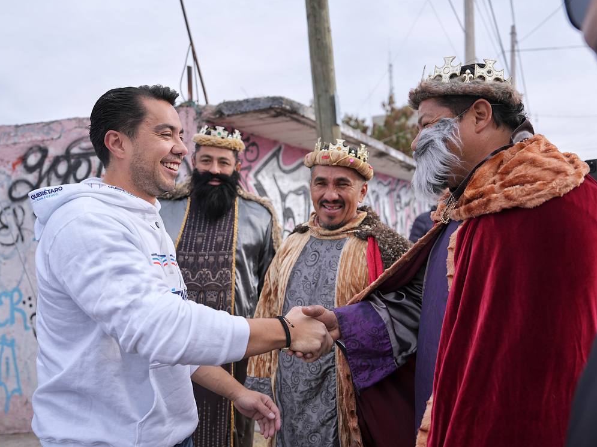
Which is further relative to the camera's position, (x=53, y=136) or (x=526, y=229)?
(x=53, y=136)

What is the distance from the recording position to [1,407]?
19.2ft

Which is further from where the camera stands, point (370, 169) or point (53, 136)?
point (53, 136)

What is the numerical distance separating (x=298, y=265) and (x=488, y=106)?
1.81 meters

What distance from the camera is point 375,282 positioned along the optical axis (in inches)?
106

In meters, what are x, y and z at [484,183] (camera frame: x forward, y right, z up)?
(1.91, 0.66, 0.14)

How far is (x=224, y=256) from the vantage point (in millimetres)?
4105

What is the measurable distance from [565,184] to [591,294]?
0.35 meters

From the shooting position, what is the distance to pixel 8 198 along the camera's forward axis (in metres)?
5.90

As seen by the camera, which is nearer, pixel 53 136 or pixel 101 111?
pixel 101 111

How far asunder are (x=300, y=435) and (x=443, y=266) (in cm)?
164

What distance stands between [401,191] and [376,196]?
9.32 ft

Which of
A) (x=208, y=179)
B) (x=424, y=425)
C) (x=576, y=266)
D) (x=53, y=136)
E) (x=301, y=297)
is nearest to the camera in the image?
(x=576, y=266)

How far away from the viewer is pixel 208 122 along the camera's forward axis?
223 inches

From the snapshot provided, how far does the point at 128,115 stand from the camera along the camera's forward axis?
219cm

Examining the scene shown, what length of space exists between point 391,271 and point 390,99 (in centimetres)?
1495

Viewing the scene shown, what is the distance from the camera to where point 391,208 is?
1303 centimetres

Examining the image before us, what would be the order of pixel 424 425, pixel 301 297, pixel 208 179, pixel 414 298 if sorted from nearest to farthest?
pixel 424 425 → pixel 414 298 → pixel 301 297 → pixel 208 179

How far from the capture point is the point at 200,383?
234 cm

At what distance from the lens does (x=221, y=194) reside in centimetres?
422

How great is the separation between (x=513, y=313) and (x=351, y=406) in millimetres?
1626

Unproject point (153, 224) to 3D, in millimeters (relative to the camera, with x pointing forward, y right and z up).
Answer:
(2132, -568, -3)

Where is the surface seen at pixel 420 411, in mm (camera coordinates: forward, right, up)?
(2449, 559, -860)
